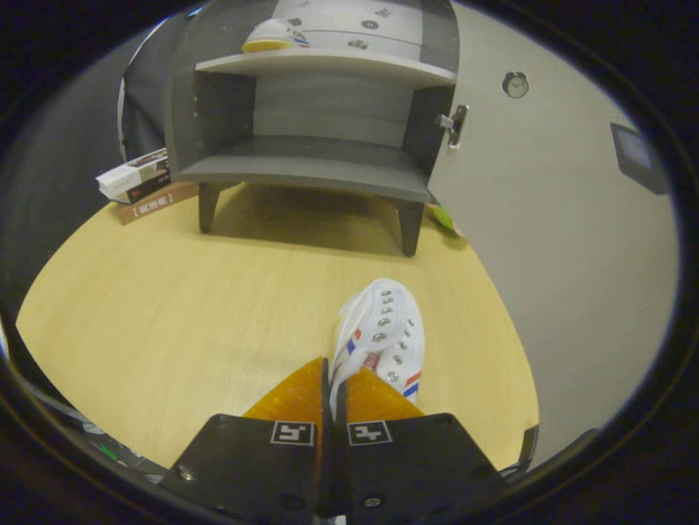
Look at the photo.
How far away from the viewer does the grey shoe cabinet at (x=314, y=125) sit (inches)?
Around 18.3 inches.

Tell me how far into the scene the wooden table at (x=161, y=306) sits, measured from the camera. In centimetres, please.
It's roughly 21.4 centimetres from the lens.

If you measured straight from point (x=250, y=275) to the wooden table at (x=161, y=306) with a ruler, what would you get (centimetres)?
Looks like 13.1 centimetres.

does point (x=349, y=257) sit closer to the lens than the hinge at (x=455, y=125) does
no

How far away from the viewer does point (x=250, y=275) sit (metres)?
Looks like 0.287 metres.

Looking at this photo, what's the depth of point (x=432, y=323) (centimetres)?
Around 27.4 centimetres.

